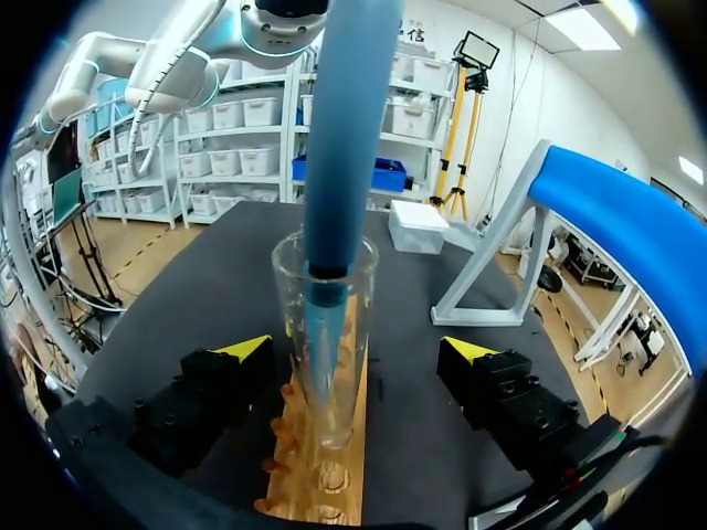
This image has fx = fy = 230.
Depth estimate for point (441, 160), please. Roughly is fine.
Depth: 1.5 m.
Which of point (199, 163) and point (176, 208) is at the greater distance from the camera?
Point (176, 208), I'd say.
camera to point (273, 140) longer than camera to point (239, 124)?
yes
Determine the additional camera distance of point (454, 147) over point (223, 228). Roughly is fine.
by 1.4 m
